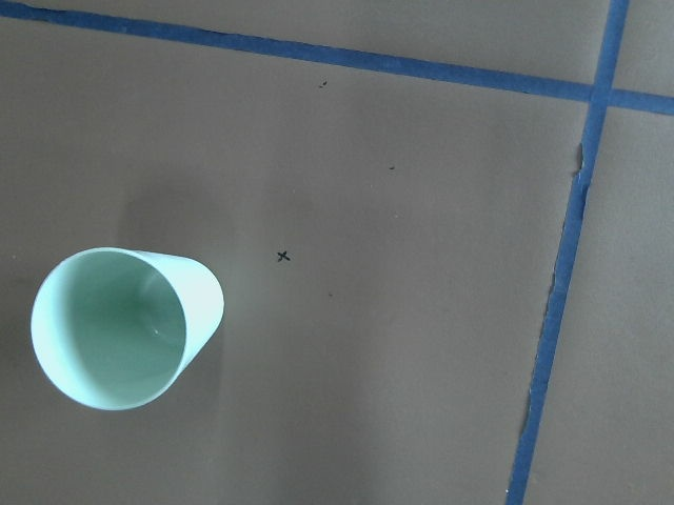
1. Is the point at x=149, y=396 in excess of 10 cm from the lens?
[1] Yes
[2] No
[1] Yes
